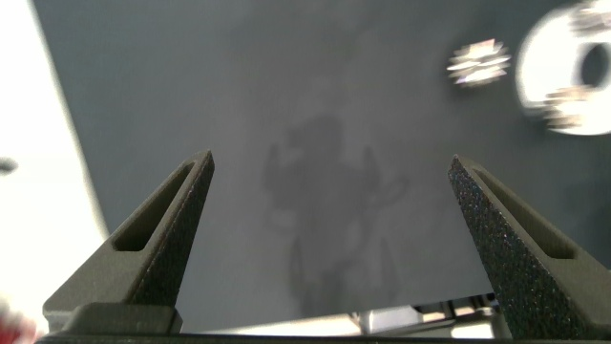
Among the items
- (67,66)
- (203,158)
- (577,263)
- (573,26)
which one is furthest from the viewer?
(67,66)

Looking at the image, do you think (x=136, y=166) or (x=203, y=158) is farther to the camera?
(x=136, y=166)

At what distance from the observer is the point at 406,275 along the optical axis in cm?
38.0

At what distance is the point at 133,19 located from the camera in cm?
33.3

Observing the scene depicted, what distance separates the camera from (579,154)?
344mm

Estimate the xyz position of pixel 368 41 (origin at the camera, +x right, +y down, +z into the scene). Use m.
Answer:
(0.068, -0.139, 0.331)

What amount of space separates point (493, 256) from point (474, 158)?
0.952 feet

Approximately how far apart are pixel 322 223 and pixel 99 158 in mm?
274

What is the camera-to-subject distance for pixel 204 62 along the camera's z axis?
1.114 feet

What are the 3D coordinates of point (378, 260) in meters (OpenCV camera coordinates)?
(0.089, 0.108, 0.377)

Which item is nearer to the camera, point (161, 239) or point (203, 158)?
point (161, 239)

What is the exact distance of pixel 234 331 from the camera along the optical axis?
1.315 ft

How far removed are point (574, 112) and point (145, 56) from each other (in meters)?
0.46

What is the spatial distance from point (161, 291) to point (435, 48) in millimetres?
346

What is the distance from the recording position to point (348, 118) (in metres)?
0.35

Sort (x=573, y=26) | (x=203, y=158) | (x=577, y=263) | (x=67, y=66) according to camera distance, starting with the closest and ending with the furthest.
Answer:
(x=577, y=263) → (x=203, y=158) → (x=573, y=26) → (x=67, y=66)

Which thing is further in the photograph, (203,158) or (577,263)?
(203,158)

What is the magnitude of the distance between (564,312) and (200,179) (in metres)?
0.11

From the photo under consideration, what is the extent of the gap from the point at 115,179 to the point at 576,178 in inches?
21.05

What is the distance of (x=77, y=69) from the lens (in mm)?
345

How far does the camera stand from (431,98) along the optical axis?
33.9 centimetres

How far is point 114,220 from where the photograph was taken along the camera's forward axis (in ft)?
1.24

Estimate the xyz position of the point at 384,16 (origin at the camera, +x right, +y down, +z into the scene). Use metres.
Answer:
(0.083, -0.164, 0.326)
